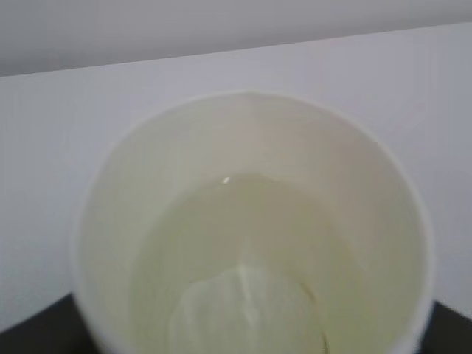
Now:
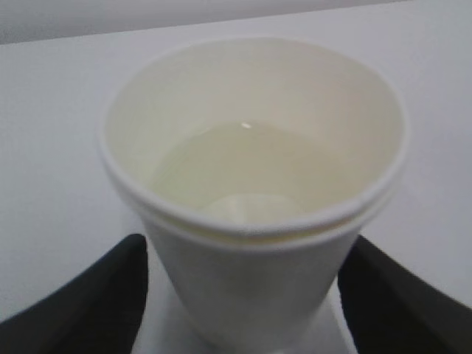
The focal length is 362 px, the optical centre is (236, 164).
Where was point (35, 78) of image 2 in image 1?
[11, 118]
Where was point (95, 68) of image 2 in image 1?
[76, 106]
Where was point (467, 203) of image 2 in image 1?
out of view
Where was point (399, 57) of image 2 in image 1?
[394, 94]
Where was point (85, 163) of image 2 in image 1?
[57, 217]
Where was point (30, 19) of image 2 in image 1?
[12, 54]
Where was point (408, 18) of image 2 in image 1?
[401, 51]
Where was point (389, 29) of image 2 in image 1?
[382, 63]
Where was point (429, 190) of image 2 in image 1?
[435, 247]
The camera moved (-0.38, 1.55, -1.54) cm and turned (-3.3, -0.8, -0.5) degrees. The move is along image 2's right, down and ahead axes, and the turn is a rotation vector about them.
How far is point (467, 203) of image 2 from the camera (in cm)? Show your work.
In image 1: out of view, so can't triangulate
Depth ≈ 17.1 cm
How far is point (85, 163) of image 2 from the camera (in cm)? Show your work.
In image 1: (57, 217)
Lens distortion: small
Without the rotation = (57, 217) rotated by (3.3, 0.8, 0.5) degrees = (64, 194)
Disparity in y = 194 - 163 = 31 px
Pixels from centre = 194 - 164 = 30 px
Depth = (focal length * move down - pixels from centre * move ahead) / disparity = (362 * 1.55 - 30 * (-1.54)) / 31 = (561.1 - (-46.2)) / 31 = 607.3 / 31 = 19.6 cm
